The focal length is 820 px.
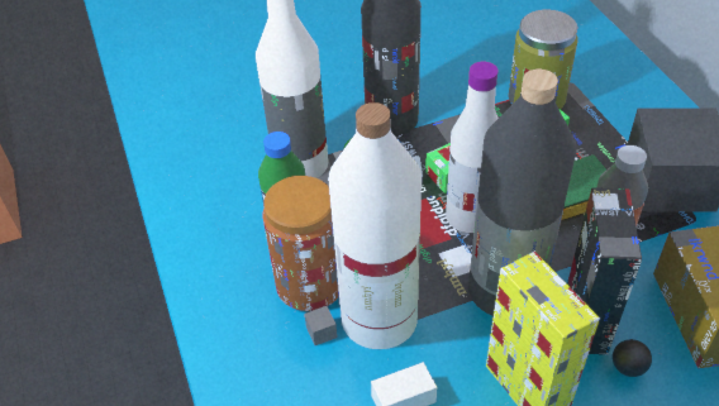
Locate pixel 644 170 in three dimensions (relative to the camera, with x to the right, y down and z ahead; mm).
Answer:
(347, -40, 1019)

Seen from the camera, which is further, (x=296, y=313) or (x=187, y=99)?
(x=187, y=99)

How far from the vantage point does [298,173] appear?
947 millimetres

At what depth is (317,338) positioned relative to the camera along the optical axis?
0.920 metres

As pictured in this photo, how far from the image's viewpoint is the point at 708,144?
1007 mm

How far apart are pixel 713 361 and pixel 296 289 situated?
0.454 meters

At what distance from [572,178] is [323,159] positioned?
322 mm

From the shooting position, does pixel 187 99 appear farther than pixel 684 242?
Yes

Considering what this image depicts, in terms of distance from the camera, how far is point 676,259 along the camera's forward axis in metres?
0.914

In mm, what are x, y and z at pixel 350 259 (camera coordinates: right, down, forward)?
(-10, 57, 819)

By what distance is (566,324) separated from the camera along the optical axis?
2.394ft

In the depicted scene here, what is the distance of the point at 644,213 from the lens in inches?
41.19

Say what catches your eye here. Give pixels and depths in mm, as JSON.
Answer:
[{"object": "bottle", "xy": [391, 36], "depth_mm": 1035}, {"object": "box", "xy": [713, 297], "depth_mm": 862}]

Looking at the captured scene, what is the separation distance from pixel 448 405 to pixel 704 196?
16.61 inches

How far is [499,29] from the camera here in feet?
4.322

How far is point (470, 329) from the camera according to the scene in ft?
3.074

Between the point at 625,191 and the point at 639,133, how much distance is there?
22.9 cm
